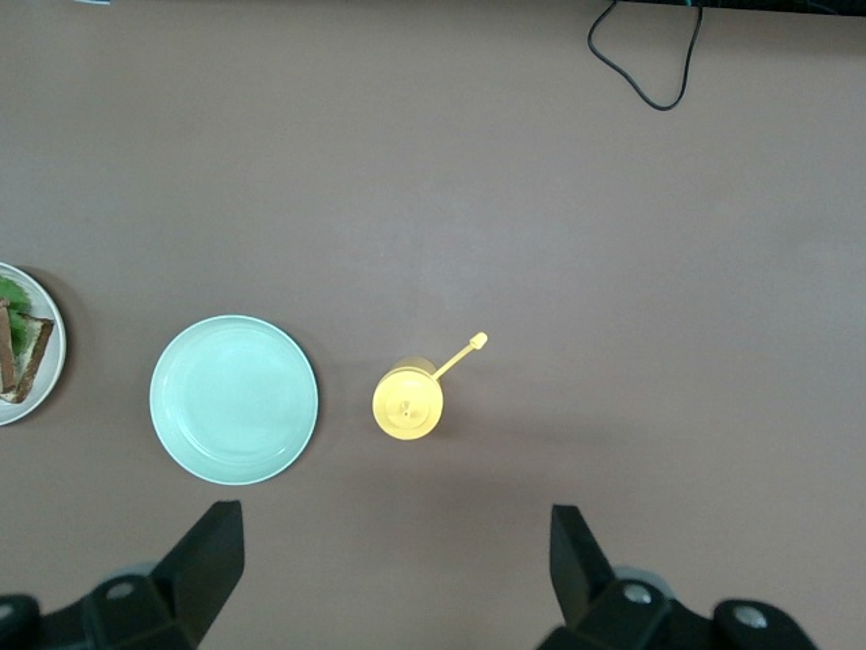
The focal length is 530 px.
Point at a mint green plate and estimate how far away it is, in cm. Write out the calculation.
Position in the image: (233, 385)
Edges: (234, 316), (234, 484)
Size in the image = 484 - 316 = 168 px
Real size ~ 19.7 cm
Depth = focal length * real size / size in the image = 530 * 19.7 / 168 = 62.1 cm
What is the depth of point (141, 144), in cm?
62.9
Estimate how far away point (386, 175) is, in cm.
62.2
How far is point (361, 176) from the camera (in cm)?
62.3
